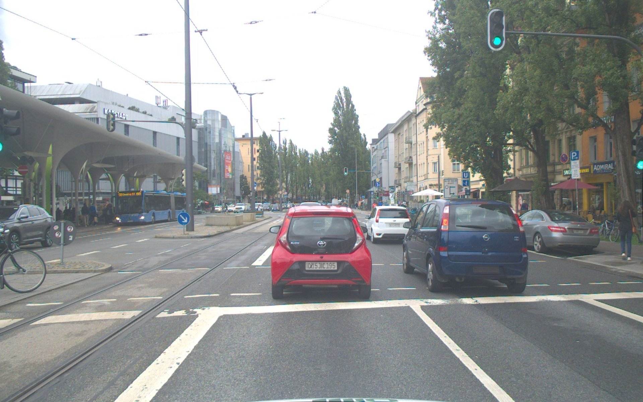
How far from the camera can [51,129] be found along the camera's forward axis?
116 feet

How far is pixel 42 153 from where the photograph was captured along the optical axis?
34.4m

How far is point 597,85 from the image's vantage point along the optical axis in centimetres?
2280

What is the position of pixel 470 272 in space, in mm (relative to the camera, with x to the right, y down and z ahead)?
(2330, 1149, 8768)

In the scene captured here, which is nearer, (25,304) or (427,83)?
(25,304)

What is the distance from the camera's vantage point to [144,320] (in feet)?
23.0

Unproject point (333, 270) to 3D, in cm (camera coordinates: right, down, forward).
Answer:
(10, 104, 810)

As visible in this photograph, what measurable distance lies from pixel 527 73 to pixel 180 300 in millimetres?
20420

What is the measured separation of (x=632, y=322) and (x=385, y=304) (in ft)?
11.0

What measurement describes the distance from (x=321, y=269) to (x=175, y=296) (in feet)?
8.62

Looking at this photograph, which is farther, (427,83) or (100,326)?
(427,83)

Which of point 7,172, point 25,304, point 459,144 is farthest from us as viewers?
point 7,172

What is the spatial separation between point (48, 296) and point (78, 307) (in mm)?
1452

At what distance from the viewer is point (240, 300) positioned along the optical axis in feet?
27.7

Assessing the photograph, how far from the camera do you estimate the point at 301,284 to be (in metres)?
8.05

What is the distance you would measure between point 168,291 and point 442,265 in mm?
4670

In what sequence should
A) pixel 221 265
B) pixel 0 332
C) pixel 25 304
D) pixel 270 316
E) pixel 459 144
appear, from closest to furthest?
1. pixel 0 332
2. pixel 270 316
3. pixel 25 304
4. pixel 221 265
5. pixel 459 144

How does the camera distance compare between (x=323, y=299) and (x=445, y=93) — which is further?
(x=445, y=93)

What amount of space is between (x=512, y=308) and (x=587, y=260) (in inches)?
321

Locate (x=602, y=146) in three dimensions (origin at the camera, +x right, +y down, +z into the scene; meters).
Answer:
(19.54, -3.43, 38.25)

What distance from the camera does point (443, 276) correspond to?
8.98m

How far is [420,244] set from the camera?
35.1 ft

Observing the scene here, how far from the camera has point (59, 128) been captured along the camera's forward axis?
115ft
